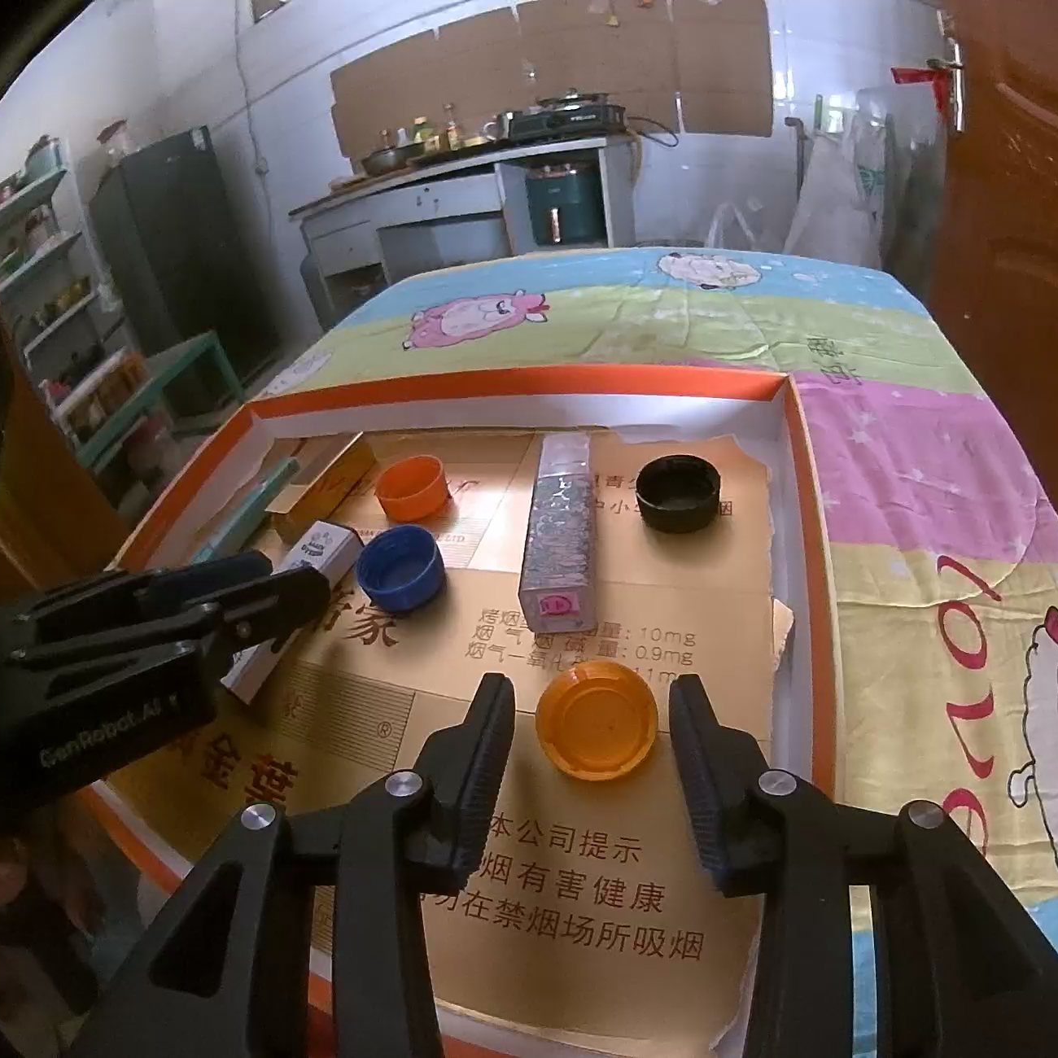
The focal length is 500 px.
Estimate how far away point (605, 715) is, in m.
0.122
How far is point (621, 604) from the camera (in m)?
0.154
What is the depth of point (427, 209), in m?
1.268
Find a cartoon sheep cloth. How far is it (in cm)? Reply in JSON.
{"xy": [457, 321], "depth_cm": 34.9}
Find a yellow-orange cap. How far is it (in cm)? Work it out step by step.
Position in the image: (597, 718)
Endpoints: (548, 756), (647, 685)
Size in the image = sqrt((647 - 548)^2 + (756 - 685)^2) = 122 px
Actual size ≈ 3.1 cm
Distance from the camera = focal length * actual size / size in the image = 500 * 3.1 / 122 = 12.7 cm
